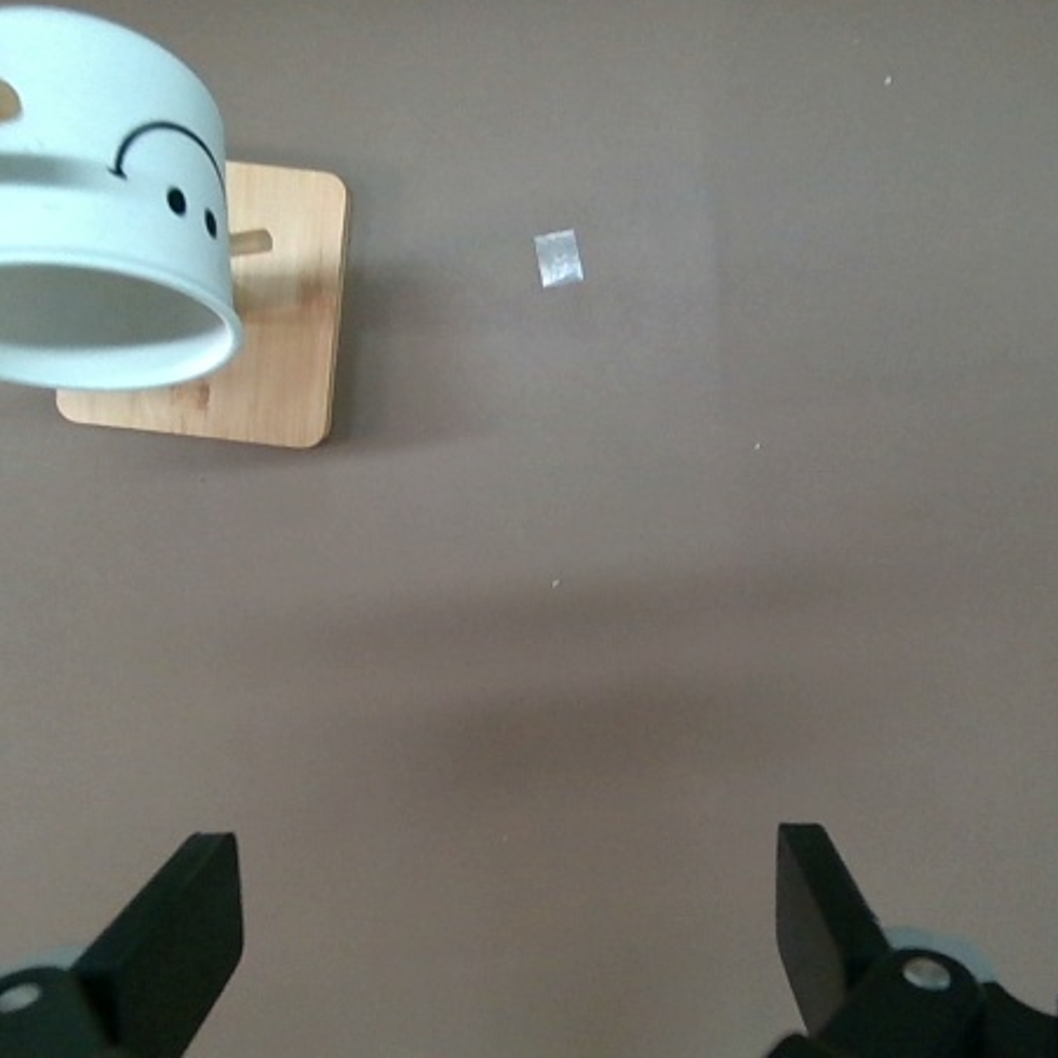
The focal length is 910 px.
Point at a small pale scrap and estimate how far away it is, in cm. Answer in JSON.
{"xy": [556, 248], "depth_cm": 53.5}
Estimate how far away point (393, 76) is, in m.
0.525
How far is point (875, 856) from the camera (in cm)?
57.1
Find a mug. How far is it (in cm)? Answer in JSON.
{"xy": [64, 229], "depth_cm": 24.5}
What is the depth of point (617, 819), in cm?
56.8
